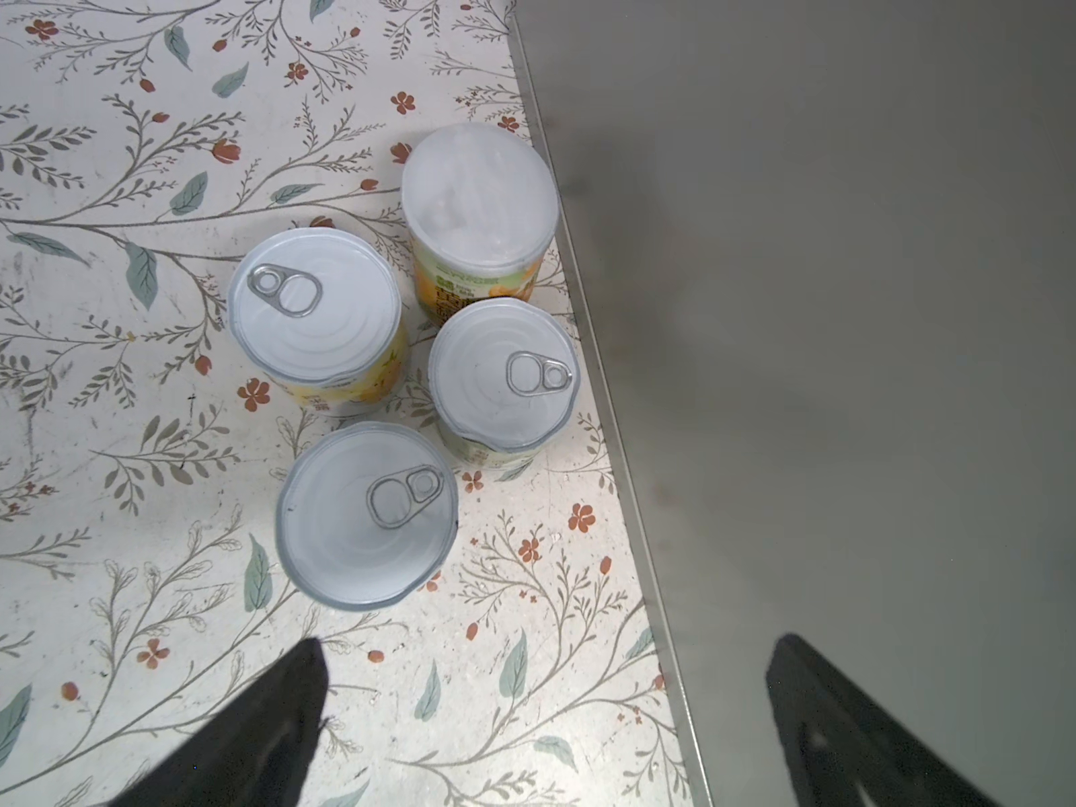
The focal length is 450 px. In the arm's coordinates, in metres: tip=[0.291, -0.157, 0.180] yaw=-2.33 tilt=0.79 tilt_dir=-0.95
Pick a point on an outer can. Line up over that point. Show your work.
Outer can: pixel (504, 365)
Spot straight below the gripper: (485, 597)
Offset right in the picture ≈ 0.001 m
Offset up in the picture ≈ 0.104 m
Picture right, in the arm's axes = (cos(yaw), sin(yaw)) = (cos(-2.33), sin(-2.33)) = (-0.688, -0.725)
Picture up, in the arm's axes = (-sin(yaw), cos(yaw)) = (0.725, -0.688)
Move = offset right * picture right + offset up * picture up = 0.001 * (-0.688, -0.725) + 0.104 * (0.725, -0.688) = (0.075, -0.072) m
New position = tip + move = (0.291, -0.157) + (0.075, -0.072) = (0.366, -0.229) m
Distance to move = sqrt(0.075^2 + (-0.072)^2) = 0.104 m
Lined up before moving (within 0.02 m)? 0.104 >= 0.02, so no
